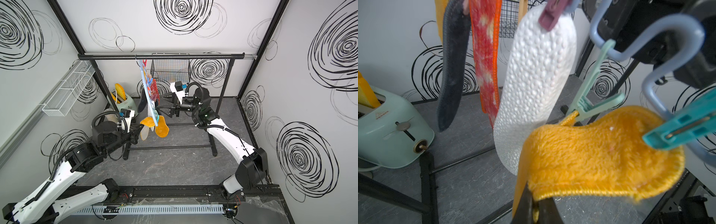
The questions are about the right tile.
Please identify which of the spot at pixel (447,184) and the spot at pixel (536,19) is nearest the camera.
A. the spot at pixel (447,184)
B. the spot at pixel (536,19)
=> B.
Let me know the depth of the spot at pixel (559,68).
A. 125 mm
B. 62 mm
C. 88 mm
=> C.
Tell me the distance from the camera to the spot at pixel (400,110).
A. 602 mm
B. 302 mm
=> B.
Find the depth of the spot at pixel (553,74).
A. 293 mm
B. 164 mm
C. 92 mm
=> C.
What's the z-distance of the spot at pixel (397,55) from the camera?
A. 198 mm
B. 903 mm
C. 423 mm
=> C.
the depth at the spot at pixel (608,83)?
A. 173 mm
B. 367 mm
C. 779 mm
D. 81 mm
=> C.
